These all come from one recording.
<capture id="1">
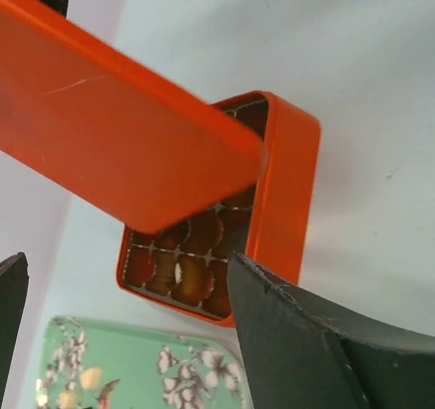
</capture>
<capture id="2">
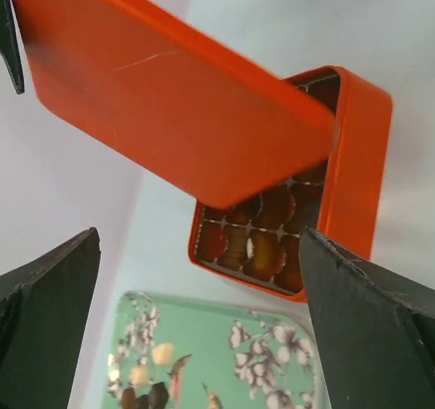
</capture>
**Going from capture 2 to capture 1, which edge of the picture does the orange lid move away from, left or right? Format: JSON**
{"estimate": "right"}

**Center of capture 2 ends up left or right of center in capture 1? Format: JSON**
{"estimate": "left"}

